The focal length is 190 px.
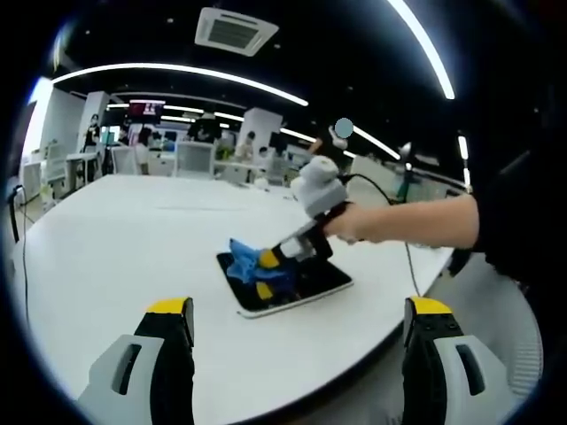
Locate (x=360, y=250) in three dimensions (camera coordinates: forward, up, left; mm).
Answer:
(537, -104, -195)

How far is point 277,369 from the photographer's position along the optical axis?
0.490 ft

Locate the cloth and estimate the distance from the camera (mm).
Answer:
[251,264], 298 mm

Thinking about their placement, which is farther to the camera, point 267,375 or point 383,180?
point 383,180

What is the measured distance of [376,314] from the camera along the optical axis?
0.264m

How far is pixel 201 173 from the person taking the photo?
1738 millimetres

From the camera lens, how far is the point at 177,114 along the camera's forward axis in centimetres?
428.2

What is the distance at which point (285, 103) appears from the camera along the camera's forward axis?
4.907 m

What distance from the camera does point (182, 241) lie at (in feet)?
1.146

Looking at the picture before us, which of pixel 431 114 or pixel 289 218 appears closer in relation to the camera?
pixel 289 218

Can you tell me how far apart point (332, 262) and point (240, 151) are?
3.955 metres

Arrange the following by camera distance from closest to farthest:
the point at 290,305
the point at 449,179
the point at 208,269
the point at 290,305 < the point at 208,269 < the point at 449,179

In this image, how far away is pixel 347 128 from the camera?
180.1cm

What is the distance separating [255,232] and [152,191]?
0.512 meters

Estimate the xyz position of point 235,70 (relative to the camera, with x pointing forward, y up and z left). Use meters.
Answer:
(3.088, 3.183, 1.310)

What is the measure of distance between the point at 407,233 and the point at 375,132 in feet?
16.263

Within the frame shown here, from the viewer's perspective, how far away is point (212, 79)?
143.86 inches

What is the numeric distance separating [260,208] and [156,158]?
2387 millimetres
